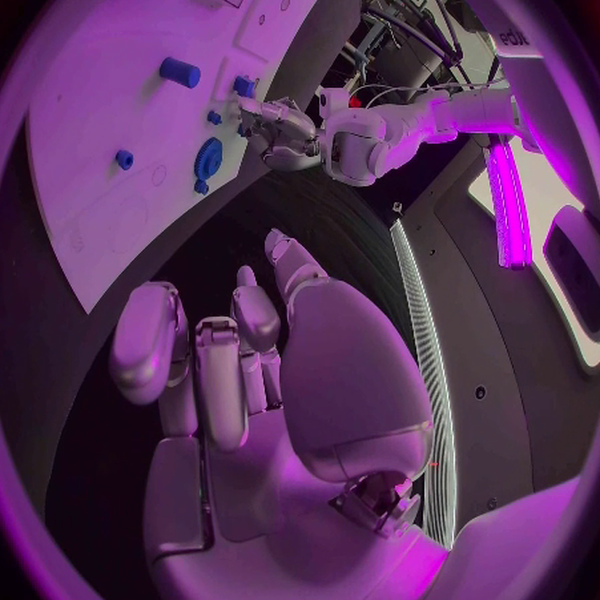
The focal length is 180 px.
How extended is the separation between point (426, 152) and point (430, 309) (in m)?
2.055

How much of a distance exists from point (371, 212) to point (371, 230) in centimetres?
64.8

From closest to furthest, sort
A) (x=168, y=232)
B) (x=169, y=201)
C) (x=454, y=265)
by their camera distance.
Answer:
(x=169, y=201) → (x=168, y=232) → (x=454, y=265)

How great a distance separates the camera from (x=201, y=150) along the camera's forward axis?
0.690ft

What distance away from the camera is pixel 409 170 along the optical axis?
7.227 feet

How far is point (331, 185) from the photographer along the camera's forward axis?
2038 mm

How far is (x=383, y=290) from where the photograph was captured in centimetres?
147.9

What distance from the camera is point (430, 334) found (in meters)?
1.365

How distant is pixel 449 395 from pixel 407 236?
1821 mm

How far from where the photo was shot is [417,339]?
146.3cm

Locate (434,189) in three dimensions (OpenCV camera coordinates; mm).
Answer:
(2010, -1323, 2062)

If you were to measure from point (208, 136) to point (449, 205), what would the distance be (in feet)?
8.675

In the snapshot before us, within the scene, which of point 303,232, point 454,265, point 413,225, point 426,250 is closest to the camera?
point 303,232

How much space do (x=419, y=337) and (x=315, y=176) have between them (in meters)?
1.736

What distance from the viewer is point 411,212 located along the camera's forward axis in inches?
92.26

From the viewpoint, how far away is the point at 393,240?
8.065 ft

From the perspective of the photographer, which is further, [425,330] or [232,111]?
[425,330]

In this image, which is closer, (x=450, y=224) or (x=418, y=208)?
(x=450, y=224)

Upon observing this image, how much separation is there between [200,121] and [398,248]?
8.594 ft

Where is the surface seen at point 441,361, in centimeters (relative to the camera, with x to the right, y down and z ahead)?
(115.2, 39.4, 117.2)

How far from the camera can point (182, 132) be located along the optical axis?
157 millimetres

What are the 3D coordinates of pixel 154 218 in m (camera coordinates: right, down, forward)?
(-0.204, -0.093, 0.195)
